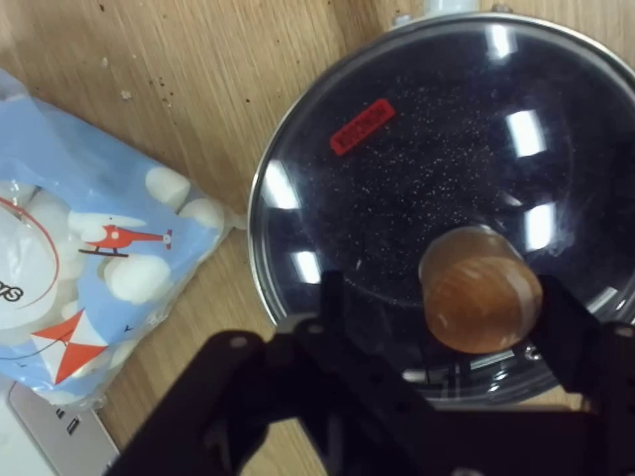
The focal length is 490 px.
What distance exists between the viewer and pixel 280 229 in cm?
19.7

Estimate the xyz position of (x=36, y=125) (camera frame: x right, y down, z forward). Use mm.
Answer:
(-125, -50, 226)

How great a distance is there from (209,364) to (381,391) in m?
0.04

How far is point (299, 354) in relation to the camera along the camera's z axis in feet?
0.39

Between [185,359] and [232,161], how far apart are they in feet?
0.46

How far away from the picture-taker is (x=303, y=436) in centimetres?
34.5

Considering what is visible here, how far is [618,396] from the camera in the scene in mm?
86

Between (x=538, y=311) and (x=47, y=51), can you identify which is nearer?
(x=538, y=311)

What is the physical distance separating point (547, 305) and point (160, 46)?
21.7 cm

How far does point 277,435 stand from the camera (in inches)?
13.64

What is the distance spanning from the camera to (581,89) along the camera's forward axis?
0.16 m

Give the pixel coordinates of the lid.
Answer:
(391, 191)

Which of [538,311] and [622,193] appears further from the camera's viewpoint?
[622,193]

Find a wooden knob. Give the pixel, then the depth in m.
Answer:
[482,301], 0.137 m

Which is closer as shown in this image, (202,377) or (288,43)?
(202,377)

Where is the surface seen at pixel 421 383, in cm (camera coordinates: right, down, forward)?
(4.6, 6.3, 20.9)

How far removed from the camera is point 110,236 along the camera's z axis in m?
0.23

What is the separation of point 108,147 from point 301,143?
120mm

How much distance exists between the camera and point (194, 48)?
249 millimetres
